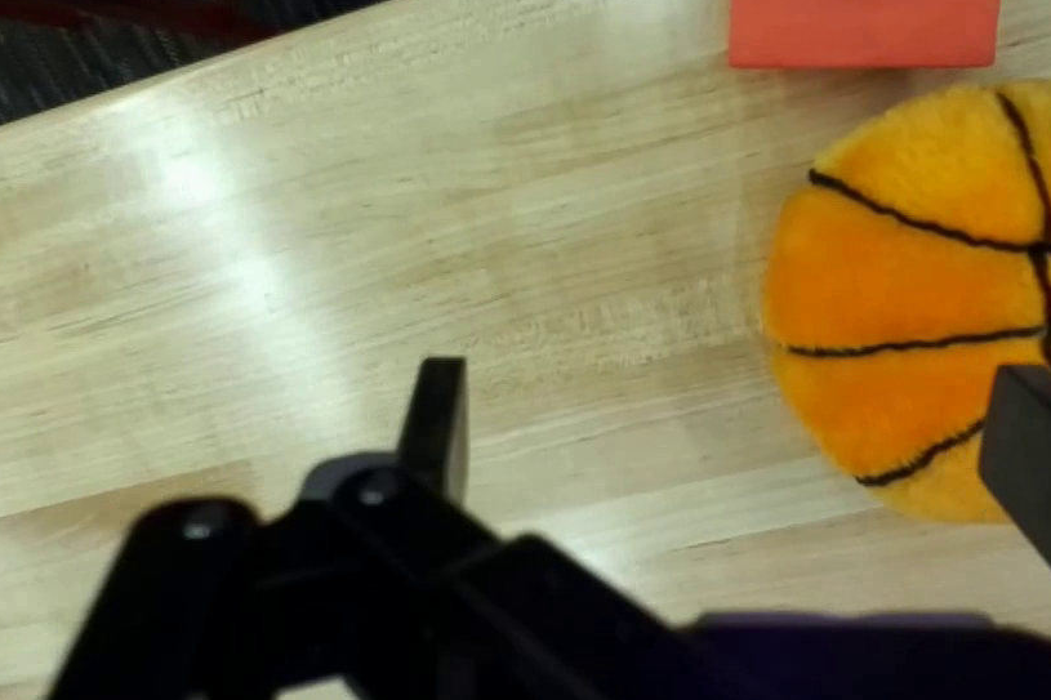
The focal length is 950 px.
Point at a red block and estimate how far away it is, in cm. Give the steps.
Location: (867, 5)
Edge pixels: (730, 5), (1000, 5)
Span in pixels = 1000 - 730 = 270 px
Physical span ≈ 8.0 cm
Depth = focal length × physical span / span in pixels = 950 × 8.0 / 270 = 28.1 cm
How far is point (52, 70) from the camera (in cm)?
136.4
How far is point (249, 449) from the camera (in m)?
0.400
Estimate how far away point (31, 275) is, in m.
0.393
